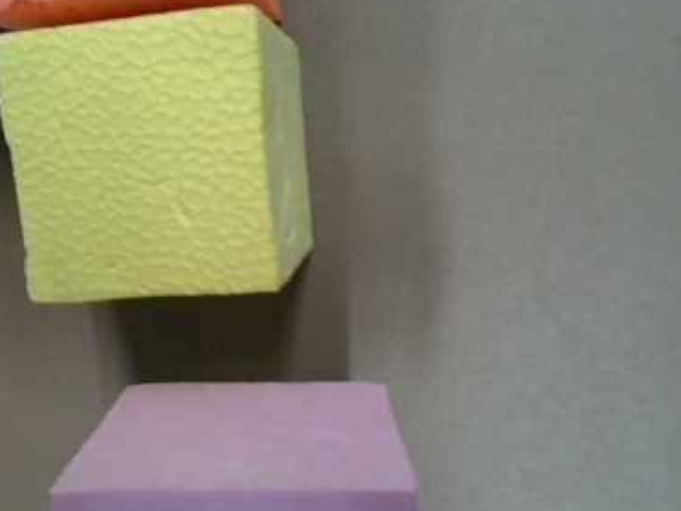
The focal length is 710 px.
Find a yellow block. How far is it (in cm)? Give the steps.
Position in the image: (154, 127)
Edge pixels: (140, 16), (172, 293)
Span in the image = sqrt((172 - 140)**2 + (293 - 16)**2) = 279 px
Real span ~ 5.8 cm
Depth = focal length * real span / span in the image = 710 * 5.8 / 279 = 14.8 cm
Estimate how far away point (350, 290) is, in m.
0.214
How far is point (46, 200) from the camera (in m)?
0.158
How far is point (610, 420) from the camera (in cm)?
21.2
